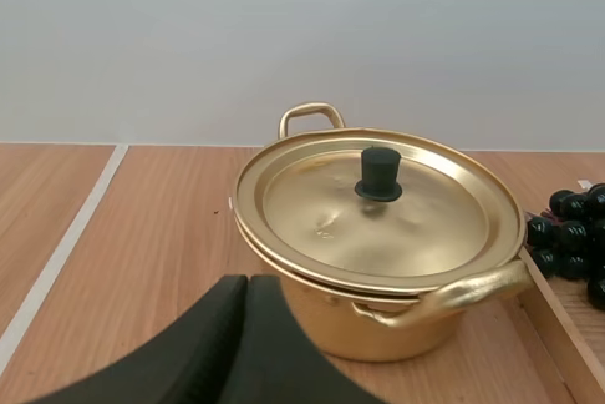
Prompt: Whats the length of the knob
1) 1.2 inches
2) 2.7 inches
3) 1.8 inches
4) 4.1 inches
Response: 1) 1.2 inches

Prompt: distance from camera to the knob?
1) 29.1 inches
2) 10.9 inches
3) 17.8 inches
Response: 2) 10.9 inches

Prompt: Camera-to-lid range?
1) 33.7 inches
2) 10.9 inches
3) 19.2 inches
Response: 2) 10.9 inches

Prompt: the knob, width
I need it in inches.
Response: 0.8 inches

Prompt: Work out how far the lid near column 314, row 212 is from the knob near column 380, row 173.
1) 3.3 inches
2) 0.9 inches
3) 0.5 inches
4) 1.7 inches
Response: 4) 1.7 inches

